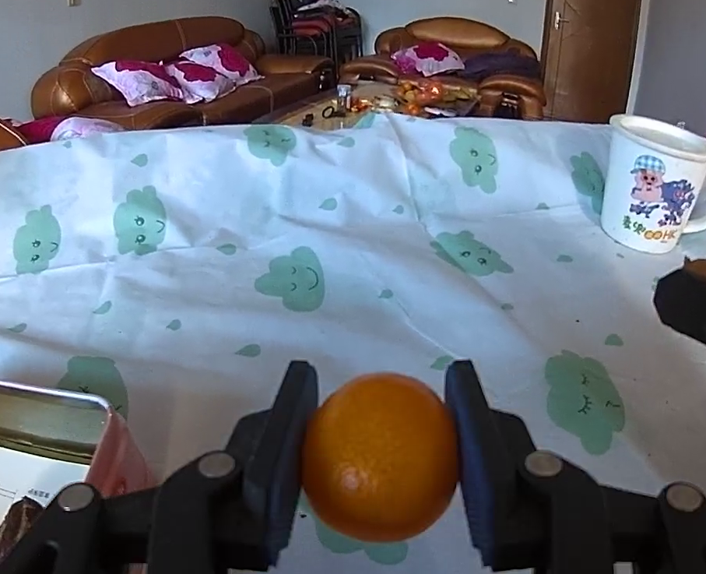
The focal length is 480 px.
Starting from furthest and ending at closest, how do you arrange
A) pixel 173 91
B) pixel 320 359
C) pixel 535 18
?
pixel 535 18
pixel 173 91
pixel 320 359

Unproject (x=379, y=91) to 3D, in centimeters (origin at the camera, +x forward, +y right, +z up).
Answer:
(227.5, 12.7, 99.0)

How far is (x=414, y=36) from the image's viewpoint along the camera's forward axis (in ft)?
11.795

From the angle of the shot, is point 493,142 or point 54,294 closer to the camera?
point 54,294

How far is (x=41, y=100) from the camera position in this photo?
2015mm

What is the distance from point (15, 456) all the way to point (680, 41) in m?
3.887

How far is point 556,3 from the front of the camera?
3377 millimetres

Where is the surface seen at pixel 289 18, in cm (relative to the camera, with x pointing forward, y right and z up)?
(373.0, -60.0, 237.0)

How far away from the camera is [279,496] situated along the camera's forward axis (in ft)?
0.256

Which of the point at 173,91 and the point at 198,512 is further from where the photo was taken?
the point at 173,91

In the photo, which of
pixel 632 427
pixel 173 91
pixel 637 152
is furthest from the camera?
pixel 173 91

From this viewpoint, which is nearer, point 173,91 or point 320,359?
point 320,359

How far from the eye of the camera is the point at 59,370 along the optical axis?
21.5 centimetres

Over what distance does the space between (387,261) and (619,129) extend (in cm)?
21.6

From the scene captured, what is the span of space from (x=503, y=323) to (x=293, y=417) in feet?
0.596

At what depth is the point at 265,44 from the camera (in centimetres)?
400.9

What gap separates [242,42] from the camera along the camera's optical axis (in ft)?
10.875

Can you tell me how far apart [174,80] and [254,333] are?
255.6cm

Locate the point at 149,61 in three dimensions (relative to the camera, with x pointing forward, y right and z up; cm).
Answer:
(249.2, -126.8, 135.3)

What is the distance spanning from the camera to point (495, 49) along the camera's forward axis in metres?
3.411

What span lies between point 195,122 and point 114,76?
0.565 metres

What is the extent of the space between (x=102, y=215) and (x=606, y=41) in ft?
14.602

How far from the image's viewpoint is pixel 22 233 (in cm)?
31.6
